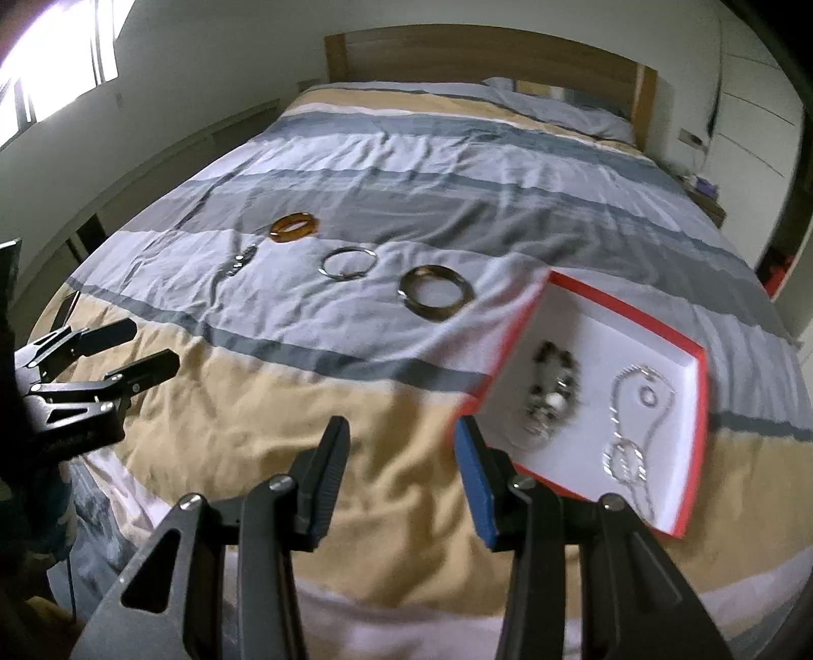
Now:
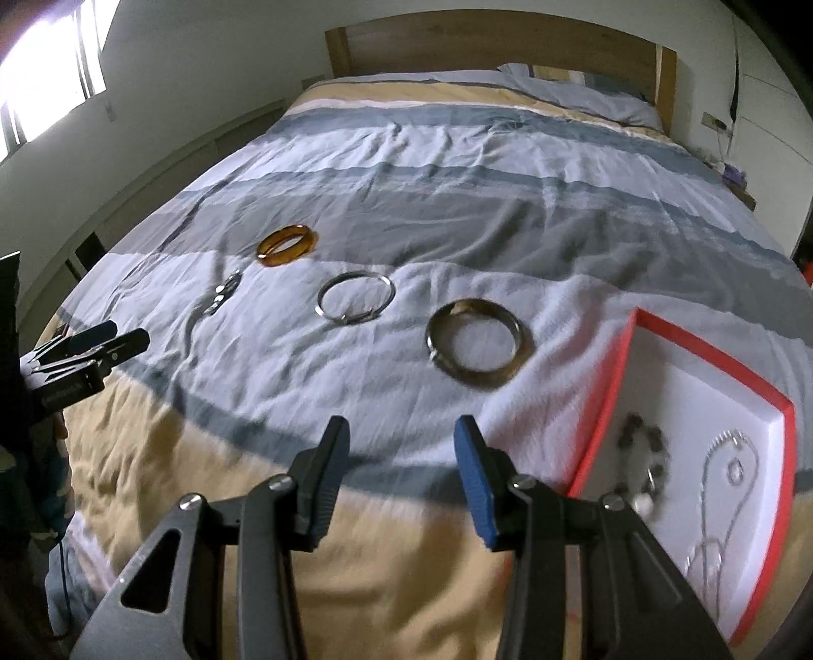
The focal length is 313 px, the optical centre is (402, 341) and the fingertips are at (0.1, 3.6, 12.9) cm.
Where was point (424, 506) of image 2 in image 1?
[392, 382]
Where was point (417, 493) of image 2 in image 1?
[388, 376]
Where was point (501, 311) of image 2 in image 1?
[452, 274]
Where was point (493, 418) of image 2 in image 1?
[441, 334]
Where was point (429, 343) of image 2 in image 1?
[400, 292]
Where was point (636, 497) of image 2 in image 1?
[549, 395]
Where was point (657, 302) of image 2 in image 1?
[577, 273]
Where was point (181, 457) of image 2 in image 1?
[210, 371]
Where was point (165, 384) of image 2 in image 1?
[194, 324]
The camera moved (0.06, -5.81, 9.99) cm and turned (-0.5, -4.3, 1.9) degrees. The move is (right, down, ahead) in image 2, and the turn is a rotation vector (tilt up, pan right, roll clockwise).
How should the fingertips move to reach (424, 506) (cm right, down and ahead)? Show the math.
In image 1: (392, 382)
Lens distortion: too large to triangulate
Estimated depth ≈ 15.3 cm
Right of the camera ≈ 1.2 cm
Down from the camera ≈ 9.0 cm
Offset = (right, down, depth) - fingertips = (1.2, 9.0, 15.3) - (0.1, 3.6, 12.9) = (1.1, 5.4, 2.4) cm
Would the fingertips close on that exact spot? no
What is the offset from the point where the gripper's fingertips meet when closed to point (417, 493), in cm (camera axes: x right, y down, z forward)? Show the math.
In image 1: (388, 376)
Lens distortion: too large to triangulate
Estimated depth ≈ 16.0 cm
Right of the camera ≈ 0.8 cm
Down from the camera ≈ 8.5 cm
Offset = (right, down, depth) - fingertips = (0.8, 8.5, 16.0) - (0.1, 3.6, 12.9) = (0.7, 4.9, 3.1) cm
Would the fingertips close on that exact spot? no
